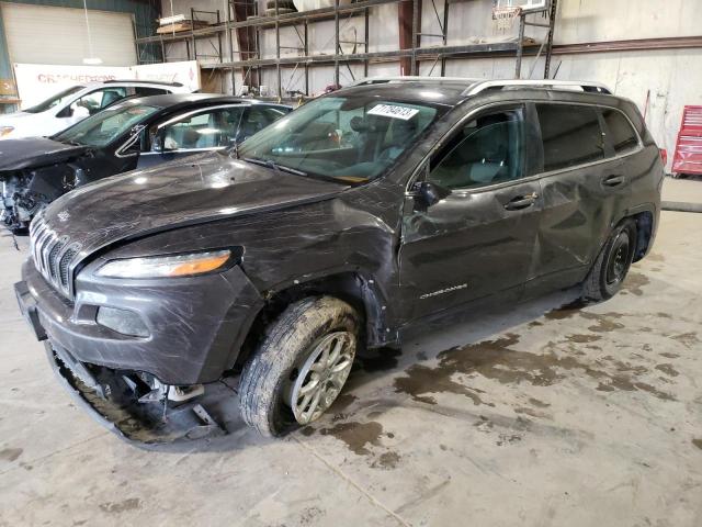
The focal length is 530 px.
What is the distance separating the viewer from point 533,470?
2291 millimetres

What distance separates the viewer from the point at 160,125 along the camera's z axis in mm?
5621

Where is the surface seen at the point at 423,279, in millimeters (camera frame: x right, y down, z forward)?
(362, 79, 2645)

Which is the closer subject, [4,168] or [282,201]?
[282,201]

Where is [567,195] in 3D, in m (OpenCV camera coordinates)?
(1.32, -0.41, 3.25)

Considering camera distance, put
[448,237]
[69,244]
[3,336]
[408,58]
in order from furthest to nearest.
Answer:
[408,58]
[3,336]
[448,237]
[69,244]

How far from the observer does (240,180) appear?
103 inches

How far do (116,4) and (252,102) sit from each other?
1806 centimetres

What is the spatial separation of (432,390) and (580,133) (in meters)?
1.93

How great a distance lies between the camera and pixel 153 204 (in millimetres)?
2318

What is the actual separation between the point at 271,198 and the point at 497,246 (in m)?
1.30

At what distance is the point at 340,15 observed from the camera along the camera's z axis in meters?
13.5

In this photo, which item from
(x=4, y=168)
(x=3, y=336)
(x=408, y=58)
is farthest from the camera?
(x=408, y=58)

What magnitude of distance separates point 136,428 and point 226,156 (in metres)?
1.65

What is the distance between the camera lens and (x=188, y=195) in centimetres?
240

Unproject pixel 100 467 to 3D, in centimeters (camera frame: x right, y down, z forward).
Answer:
(-105, 86, 224)

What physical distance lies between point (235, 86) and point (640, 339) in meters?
17.0

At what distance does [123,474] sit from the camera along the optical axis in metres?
2.20

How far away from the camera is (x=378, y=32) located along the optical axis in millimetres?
13102

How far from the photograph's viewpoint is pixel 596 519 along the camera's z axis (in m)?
2.03

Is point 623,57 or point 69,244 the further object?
point 623,57

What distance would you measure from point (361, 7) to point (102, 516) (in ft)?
39.6

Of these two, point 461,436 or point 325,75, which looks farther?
point 325,75
